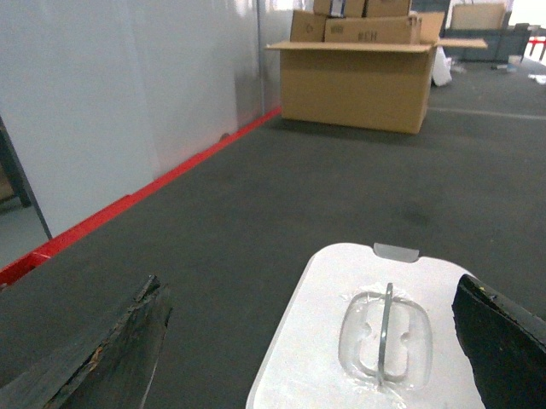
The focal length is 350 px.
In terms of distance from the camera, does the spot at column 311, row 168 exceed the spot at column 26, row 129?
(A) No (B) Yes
B
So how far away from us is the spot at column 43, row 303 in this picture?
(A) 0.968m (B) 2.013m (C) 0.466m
C
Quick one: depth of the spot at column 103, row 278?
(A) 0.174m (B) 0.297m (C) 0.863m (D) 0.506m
D
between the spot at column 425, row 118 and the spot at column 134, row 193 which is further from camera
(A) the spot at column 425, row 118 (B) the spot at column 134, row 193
A
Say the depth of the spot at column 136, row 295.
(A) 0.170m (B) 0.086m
B
